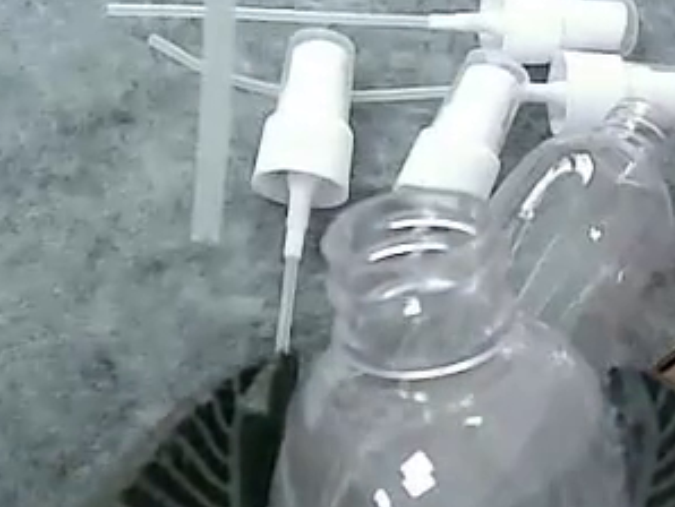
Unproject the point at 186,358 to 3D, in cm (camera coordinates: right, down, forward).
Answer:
(-3.4, 2.4, 24.4)

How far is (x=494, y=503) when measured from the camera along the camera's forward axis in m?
0.126

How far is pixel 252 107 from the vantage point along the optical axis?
27.1 cm

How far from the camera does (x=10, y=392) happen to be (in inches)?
9.30

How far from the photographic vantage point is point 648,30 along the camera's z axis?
0.299 m

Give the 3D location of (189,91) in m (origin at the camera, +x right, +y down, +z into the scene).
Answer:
(-0.038, -0.042, 0.270)

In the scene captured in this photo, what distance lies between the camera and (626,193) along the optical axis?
0.242 m

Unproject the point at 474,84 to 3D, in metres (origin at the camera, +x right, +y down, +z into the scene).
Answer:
(0.035, -0.044, 0.262)

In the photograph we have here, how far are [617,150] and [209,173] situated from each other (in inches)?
4.01

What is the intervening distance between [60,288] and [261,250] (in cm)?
4.6

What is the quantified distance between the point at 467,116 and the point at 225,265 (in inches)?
2.76

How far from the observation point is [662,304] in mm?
263

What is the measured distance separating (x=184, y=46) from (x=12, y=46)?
4.1 cm

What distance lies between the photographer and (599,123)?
0.267 m

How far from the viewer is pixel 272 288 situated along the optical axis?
0.253 metres

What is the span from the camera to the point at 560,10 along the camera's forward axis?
276 millimetres
